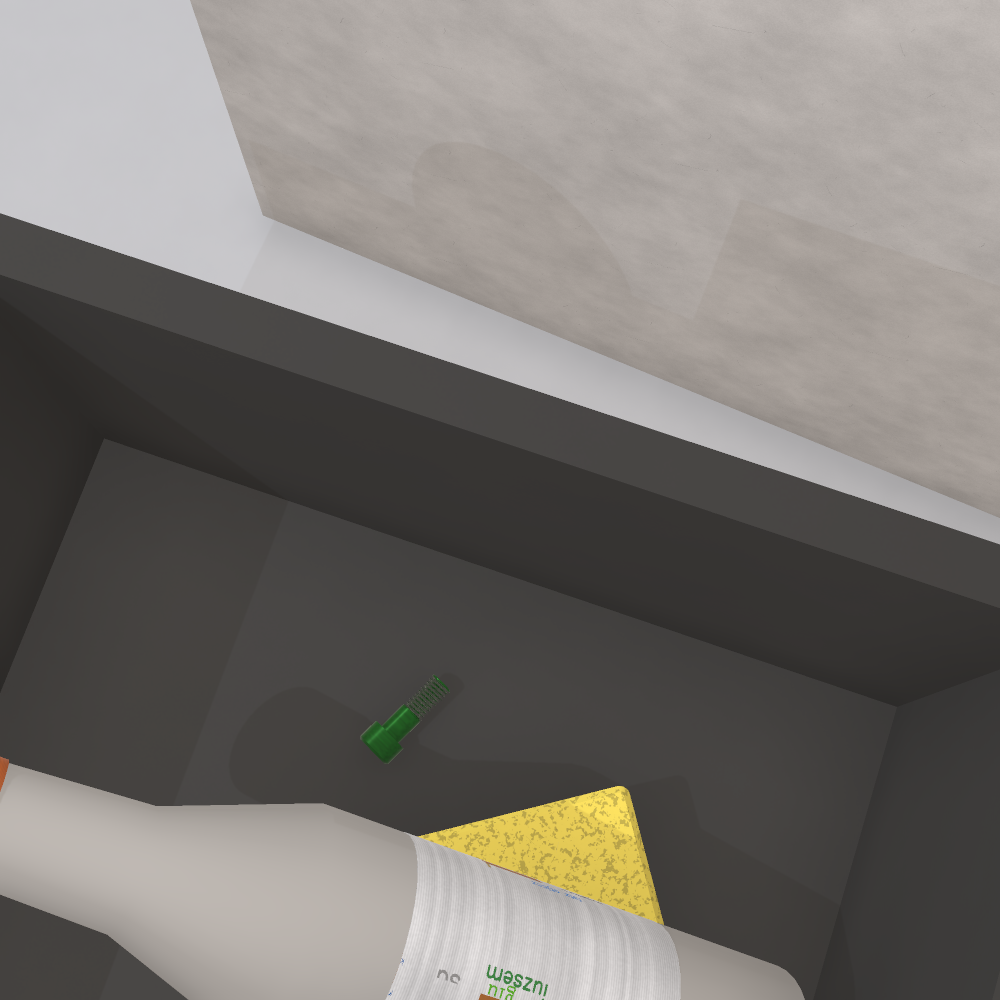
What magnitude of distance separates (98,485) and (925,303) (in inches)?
24.02

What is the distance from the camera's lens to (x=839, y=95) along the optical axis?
804 millimetres

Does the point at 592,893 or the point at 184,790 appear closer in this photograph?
the point at 592,893

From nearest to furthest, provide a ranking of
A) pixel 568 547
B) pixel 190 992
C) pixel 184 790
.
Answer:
pixel 190 992 < pixel 568 547 < pixel 184 790

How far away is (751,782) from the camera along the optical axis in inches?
20.21

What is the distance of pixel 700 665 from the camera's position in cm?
52.1

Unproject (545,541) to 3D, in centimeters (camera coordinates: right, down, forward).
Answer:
(1.3, 1.2, 45.4)

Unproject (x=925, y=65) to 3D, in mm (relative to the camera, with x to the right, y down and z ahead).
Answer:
(196, -201, 749)

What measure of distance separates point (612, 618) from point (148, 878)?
0.195 metres

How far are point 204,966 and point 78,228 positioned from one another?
1.062 m

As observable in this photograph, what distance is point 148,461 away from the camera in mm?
534

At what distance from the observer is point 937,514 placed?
1.302m

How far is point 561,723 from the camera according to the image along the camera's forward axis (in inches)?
20.34

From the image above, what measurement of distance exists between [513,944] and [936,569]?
13.7 centimetres

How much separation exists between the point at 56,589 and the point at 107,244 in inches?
34.38

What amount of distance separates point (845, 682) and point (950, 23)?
34.6 centimetres

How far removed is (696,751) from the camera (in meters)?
0.515

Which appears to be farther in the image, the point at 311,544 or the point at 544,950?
the point at 311,544

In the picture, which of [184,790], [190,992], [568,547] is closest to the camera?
[190,992]

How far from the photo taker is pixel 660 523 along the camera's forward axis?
1.272 feet

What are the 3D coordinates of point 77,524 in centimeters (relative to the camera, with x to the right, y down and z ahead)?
(-13.8, 0.8, 52.9)

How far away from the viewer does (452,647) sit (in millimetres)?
521
